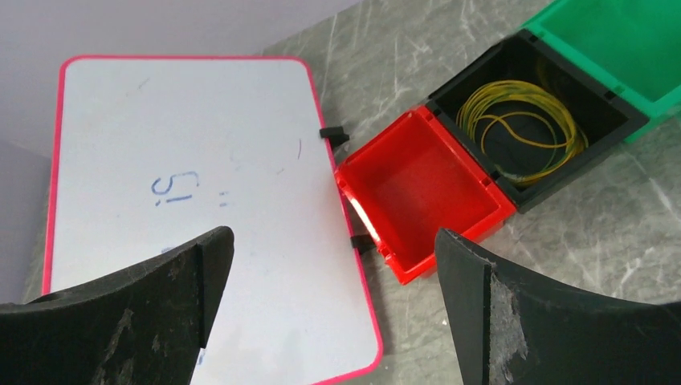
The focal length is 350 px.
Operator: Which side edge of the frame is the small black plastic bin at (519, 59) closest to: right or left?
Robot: Right
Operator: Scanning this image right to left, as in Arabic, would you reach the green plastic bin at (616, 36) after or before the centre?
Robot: Before
